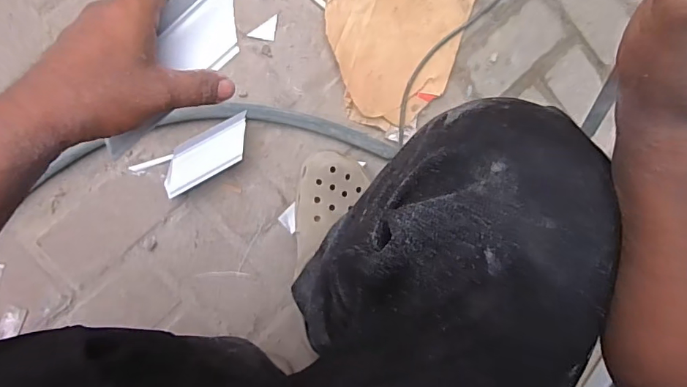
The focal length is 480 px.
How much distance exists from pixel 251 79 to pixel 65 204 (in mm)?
314

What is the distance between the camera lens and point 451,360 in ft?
1.11

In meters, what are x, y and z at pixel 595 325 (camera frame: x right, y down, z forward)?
(0.170, 0.089, 0.334)

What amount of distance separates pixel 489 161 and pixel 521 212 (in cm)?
3.3

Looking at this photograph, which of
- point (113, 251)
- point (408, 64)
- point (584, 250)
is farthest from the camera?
point (408, 64)

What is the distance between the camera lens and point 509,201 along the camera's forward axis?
27.4cm

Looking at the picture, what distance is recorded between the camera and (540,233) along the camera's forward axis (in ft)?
0.89

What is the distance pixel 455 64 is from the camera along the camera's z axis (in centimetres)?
76.5

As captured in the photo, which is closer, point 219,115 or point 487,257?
point 487,257

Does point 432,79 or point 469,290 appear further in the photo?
point 432,79

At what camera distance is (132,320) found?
0.68 m

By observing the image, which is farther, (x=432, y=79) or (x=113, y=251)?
(x=432, y=79)

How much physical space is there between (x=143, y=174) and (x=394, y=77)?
394mm

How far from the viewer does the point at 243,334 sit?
2.335ft

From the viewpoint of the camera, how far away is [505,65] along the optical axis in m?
0.78

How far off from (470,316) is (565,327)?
2.43 inches

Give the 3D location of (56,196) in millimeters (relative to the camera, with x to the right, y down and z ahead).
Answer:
(-396, 4, 654)

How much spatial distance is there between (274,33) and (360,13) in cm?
12.9

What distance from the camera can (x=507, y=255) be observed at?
28.2cm

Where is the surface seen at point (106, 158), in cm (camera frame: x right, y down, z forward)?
(-33.4, -4.9, 67.2)

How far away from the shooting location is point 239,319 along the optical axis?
712 mm

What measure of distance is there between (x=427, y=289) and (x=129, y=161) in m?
0.51

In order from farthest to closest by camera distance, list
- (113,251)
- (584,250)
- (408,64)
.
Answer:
(408,64)
(113,251)
(584,250)
